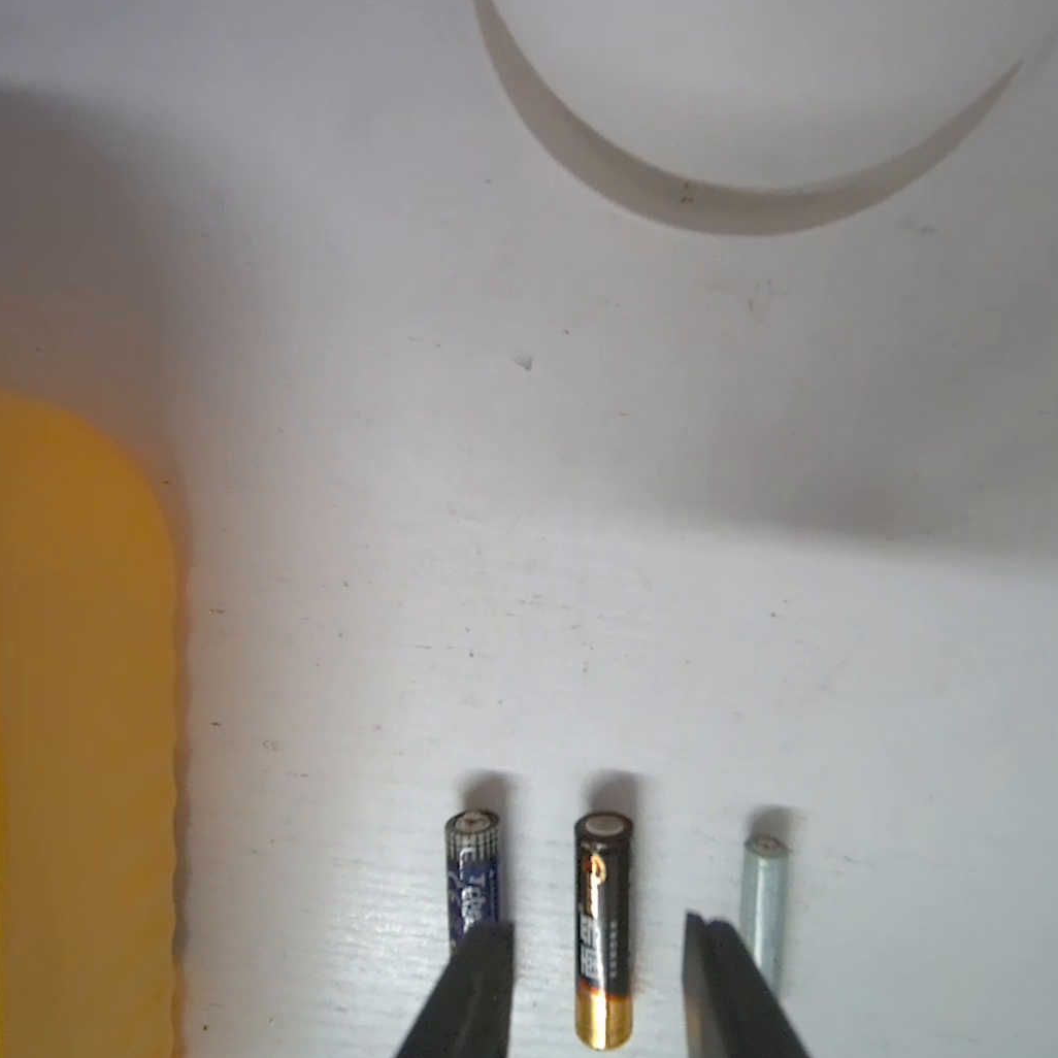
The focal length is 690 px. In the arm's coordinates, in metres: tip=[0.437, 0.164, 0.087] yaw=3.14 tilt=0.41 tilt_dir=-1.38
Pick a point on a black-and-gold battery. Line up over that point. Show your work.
Black-and-gold battery: at (605, 827)
Spot straight below the gripper: (616, 764)
Offset right in the picture ≈ -0.003 m
Offset up in the picture ≈ -0.012 m
Picture right, in the arm's axes = (cos(yaw), sin(yaw)) = (cos(3.14), sin(3.14)) = (-1.000, 0.002)
Picture up, in the arm's axes = (-sin(yaw), cos(yaw)) = (-0.002, -1.000)
Move = offset right × picture right + offset up × picture up = -0.003 × (-1.000, 0.002) + (-0.012) × (-0.002, -1.000) = (0.003, 0.012) m
New position = tip + move = (0.437, 0.164) + (0.003, 0.012) = (0.440, 0.176) m
Distance to move = √(0.003² + 0.012²) = 0.012 m
Lined up to begin with (within 0.02 m)? 0.012 < 0.02, so yes
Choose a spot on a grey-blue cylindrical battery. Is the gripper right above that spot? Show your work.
Grey-blue cylindrical battery: at (475, 827)
Spot straight below the gripper: (616, 764)
Offset right in the picture ≈ -0.033 m
Offset up in the picture ≈ -0.013 m
Picture right, in the arm's axes = (cos(yaw), sin(yaw)) = (cos(3.14), sin(3.14)) = (-1.000, 0.002)
Picture up, in the arm's axes = (-sin(yaw), cos(yaw)) = (-0.002, -1.000)
Move = offset right × picture right + offset up × picture up = -0.033 × (-1.000, 0.002) + (-0.013) × (-0.002, -1.000) = (0.033, 0.013) m
New position = tip + move = (0.437, 0.164) + (0.033, 0.013) = (0.470, 0.177) m
Distance to move = √(0.033² + 0.013²) = 0.035 m
Lined up (within 0.02 m)? 0.035 ≥ 0.02, so no
